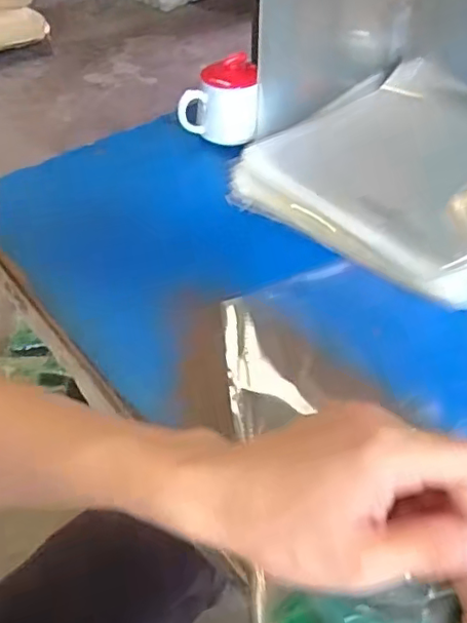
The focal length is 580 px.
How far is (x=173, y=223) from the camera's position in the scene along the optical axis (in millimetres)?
691

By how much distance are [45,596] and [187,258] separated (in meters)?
0.340

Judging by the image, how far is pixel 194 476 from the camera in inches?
11.54

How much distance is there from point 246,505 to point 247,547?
18mm

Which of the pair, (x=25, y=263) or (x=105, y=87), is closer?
(x=25, y=263)

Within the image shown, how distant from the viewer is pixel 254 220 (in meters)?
0.682

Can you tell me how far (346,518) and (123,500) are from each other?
4.38 inches

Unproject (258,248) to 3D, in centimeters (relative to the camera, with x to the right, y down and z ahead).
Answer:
(2.7, -7.2, 64.3)

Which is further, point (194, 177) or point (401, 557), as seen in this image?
point (194, 177)

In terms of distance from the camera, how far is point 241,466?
0.290 m

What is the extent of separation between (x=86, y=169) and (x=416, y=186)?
1.581 ft

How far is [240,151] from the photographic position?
755mm

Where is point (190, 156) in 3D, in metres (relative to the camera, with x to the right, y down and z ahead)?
(-0.058, -0.211, 0.763)

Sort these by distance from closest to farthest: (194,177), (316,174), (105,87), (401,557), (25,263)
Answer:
1. (401,557)
2. (25,263)
3. (194,177)
4. (316,174)
5. (105,87)

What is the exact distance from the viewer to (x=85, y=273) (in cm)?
65.3

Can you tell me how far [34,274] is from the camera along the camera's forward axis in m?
0.641

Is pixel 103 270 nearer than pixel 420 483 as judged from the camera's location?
No

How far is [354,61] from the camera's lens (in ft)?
2.954

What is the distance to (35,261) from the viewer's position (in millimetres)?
656

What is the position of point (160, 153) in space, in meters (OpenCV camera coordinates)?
(-0.099, -0.217, 0.768)

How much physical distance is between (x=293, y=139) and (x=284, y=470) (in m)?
0.601

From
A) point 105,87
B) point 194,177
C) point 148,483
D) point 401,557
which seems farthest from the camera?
point 105,87

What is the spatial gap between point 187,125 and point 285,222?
0.223m
